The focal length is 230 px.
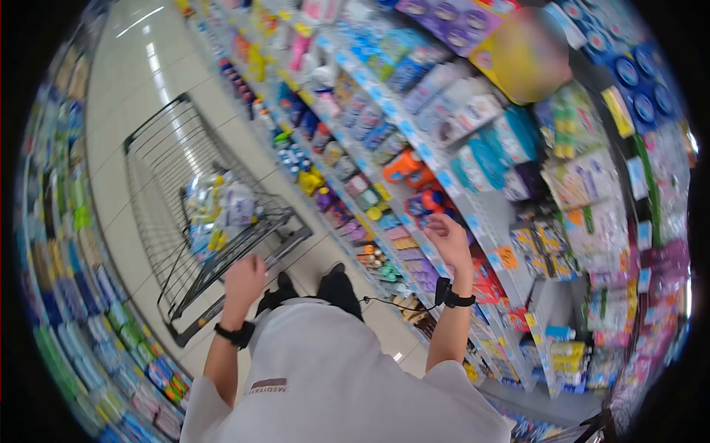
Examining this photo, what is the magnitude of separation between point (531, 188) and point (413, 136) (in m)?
0.434

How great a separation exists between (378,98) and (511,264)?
645mm

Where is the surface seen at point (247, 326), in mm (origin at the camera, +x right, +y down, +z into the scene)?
(-250, 238, 422)

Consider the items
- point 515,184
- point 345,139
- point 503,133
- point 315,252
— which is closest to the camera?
point 503,133

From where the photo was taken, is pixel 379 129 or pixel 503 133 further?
pixel 379 129

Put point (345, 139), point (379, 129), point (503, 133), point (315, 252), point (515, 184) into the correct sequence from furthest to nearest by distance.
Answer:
point (315, 252), point (345, 139), point (379, 129), point (515, 184), point (503, 133)

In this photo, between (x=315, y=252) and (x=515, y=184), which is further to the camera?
(x=315, y=252)

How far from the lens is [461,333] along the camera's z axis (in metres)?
0.425

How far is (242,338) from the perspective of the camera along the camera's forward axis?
39.8 cm

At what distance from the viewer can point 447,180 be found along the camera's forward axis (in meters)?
0.596

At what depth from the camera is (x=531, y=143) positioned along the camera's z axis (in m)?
0.452

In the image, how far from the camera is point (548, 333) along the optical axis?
2.022 ft

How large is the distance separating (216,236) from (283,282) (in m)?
0.619

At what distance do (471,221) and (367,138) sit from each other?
462 millimetres

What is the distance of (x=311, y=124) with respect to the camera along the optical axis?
0.986m

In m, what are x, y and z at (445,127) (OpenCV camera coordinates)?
(0.223, -0.240, 0.528)

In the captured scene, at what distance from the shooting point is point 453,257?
47.1 centimetres

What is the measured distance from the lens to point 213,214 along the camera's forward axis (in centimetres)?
85.4

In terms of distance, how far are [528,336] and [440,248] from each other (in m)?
1.016

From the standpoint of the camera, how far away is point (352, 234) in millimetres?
1276

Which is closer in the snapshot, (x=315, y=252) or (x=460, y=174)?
(x=460, y=174)

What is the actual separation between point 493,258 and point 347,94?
2.469ft

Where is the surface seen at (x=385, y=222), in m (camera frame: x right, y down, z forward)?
(0.129, 0.015, 1.115)
